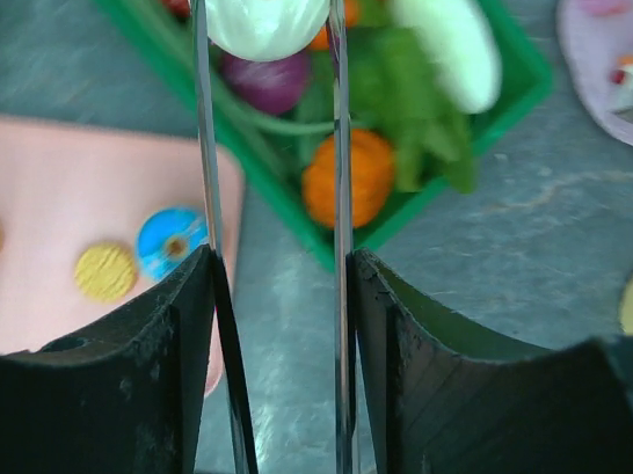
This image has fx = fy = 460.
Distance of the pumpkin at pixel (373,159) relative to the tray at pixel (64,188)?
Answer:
roughly 25.3 cm
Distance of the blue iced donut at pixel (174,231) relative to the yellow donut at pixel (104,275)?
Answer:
roughly 7.1 cm
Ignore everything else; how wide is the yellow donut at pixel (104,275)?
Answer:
roughly 4.9 cm
